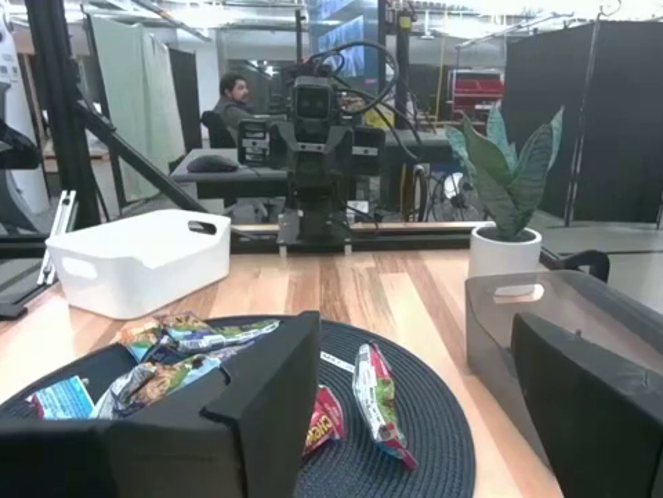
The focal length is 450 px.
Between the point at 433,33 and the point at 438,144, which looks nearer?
the point at 438,144

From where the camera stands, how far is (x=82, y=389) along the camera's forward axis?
375mm

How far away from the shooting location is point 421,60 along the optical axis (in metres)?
4.086

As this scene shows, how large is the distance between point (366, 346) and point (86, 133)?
1.901ft

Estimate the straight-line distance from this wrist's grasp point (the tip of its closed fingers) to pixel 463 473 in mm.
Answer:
248

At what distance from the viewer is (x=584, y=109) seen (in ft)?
11.426

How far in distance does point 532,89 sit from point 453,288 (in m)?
3.774

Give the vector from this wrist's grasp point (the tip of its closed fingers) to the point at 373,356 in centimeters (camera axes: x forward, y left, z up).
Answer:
(28.7, -1.6, -7.5)

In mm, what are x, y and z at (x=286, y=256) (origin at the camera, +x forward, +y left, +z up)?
(750, 72, -13)

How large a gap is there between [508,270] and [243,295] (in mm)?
351

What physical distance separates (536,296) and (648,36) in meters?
4.016

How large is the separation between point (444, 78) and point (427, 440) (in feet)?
13.978

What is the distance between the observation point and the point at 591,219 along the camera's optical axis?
3721mm

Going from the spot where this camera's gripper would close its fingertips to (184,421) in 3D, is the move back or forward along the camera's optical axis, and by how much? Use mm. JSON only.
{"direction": "back", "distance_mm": 48}

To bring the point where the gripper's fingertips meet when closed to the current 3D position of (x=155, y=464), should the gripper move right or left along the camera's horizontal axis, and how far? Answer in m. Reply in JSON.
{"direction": "left", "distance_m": 0.038}

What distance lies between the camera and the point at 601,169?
11.758 feet

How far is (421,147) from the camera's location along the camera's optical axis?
3.858 feet

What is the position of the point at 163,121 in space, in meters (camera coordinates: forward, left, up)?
(4.631, 1.648, 1.265)

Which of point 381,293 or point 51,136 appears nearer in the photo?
point 381,293

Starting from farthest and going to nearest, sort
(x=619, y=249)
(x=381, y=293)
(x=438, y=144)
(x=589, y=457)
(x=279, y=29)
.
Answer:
(x=279, y=29), (x=619, y=249), (x=438, y=144), (x=381, y=293), (x=589, y=457)

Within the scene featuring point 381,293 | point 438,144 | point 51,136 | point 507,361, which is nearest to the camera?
point 507,361

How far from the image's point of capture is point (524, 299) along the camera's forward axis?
44.5 centimetres

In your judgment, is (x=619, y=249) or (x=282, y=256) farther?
(x=619, y=249)

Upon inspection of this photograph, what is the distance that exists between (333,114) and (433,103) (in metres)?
3.897

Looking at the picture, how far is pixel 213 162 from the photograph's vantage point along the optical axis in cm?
117.5

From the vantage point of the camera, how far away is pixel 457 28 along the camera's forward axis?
3.963m

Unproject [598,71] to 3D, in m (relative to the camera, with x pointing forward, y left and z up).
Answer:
(3.397, -2.142, 1.426)
